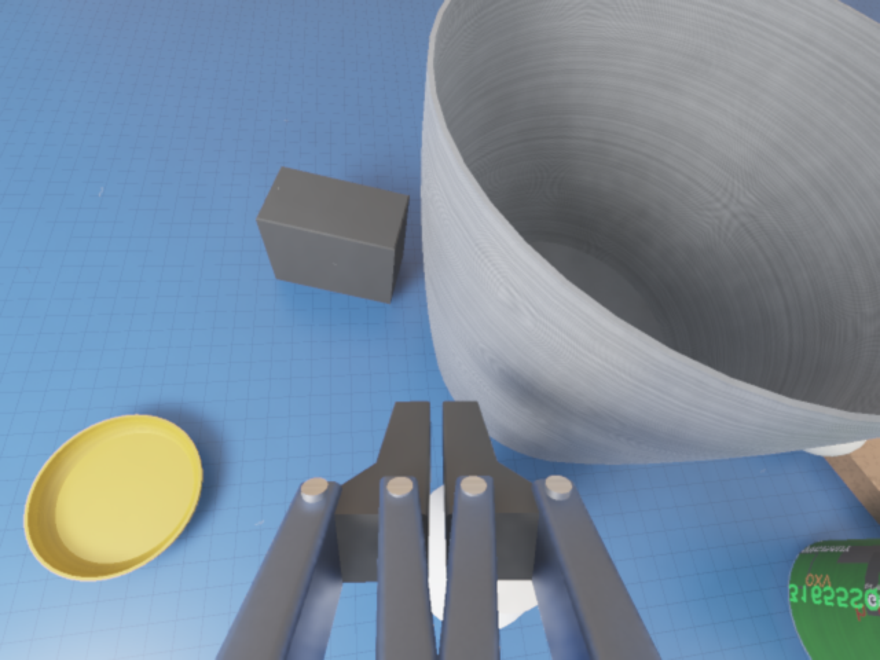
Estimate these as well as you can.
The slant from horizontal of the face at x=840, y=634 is 90°.
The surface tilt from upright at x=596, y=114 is 8°.
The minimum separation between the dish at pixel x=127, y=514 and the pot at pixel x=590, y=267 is 4.9 in.
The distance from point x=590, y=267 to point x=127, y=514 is 11.6 in.
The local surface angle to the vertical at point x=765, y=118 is 5°.
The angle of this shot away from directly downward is 28°.
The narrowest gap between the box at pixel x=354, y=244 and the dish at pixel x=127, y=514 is 3.9 in.
